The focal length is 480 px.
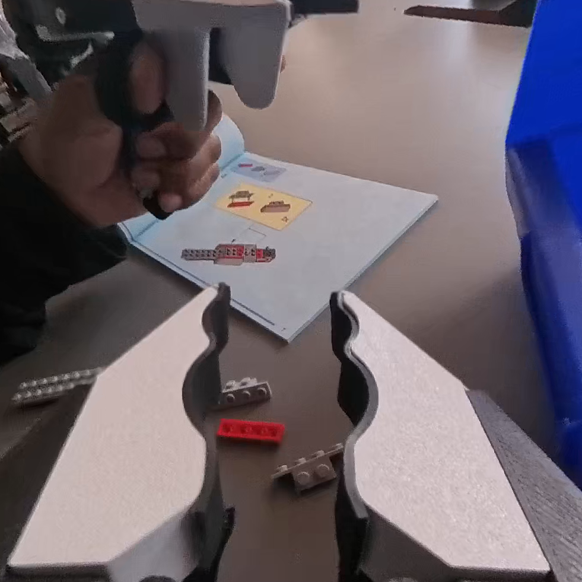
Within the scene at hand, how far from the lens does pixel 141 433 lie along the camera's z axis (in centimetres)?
8.0

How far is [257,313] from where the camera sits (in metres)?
0.27

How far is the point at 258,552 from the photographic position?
170mm

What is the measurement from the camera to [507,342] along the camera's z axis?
0.20 m

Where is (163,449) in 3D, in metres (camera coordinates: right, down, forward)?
(-0.021, 0.027, 0.077)

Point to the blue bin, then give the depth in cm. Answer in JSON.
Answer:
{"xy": [574, 381], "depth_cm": 12.7}

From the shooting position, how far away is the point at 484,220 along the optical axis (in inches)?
10.25

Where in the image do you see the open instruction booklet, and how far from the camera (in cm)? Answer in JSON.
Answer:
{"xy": [296, 234], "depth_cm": 31.0}

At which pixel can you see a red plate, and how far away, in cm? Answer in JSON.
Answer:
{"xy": [251, 429], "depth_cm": 20.7}

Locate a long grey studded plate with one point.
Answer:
[56, 384]

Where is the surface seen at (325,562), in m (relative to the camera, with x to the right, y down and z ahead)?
(0.012, 0.096, 0.160)

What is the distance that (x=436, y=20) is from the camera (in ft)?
1.60

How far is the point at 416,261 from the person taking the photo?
10.11 inches

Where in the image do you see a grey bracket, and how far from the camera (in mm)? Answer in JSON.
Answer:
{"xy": [309, 474], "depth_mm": 181}

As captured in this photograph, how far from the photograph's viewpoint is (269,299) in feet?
0.89
